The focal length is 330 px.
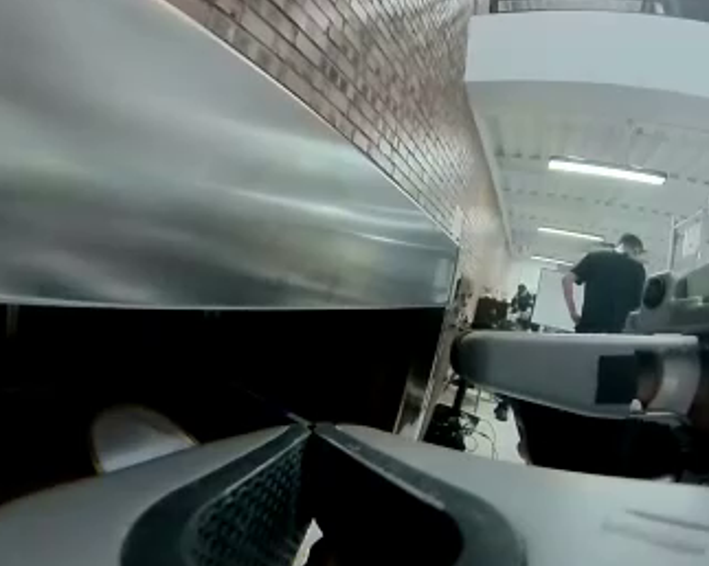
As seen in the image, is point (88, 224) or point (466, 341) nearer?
point (88, 224)

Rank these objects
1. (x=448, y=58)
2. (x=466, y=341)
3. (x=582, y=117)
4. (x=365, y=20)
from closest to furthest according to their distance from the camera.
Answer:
(x=466, y=341) < (x=365, y=20) < (x=448, y=58) < (x=582, y=117)

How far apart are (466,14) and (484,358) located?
123.82 inches

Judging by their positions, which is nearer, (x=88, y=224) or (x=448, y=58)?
(x=88, y=224)

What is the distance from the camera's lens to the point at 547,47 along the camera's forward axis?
6.683 ft

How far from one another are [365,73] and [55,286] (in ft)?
4.23

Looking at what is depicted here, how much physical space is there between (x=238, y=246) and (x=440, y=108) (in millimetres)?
2162

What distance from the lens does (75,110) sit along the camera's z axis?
5.1cm

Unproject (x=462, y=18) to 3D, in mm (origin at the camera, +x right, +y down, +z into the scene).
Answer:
(885, -1990, 2095)

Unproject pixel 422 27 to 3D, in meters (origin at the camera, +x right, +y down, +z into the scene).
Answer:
(0.393, -1.318, 1.465)

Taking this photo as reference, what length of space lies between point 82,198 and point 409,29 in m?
1.77

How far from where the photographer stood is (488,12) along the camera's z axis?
2399mm

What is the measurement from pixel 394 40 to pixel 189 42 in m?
1.53

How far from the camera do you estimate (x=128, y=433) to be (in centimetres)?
29.1

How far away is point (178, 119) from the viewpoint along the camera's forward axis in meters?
0.07

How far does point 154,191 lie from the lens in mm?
72

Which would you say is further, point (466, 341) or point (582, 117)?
point (582, 117)

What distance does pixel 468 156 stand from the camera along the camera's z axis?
2776 millimetres

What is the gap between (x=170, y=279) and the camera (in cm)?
8.1

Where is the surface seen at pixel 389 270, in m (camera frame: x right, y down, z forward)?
(0.023, -0.008, 0.220)

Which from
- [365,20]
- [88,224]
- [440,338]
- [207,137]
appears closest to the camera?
[88,224]

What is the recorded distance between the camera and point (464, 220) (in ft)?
9.85

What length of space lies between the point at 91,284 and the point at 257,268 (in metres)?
0.06
